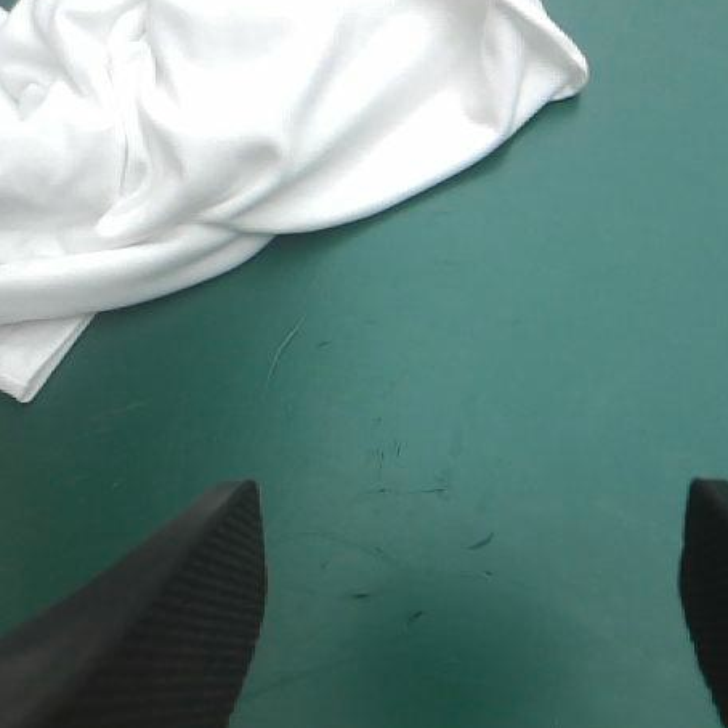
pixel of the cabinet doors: not found
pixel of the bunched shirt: (254, 125)
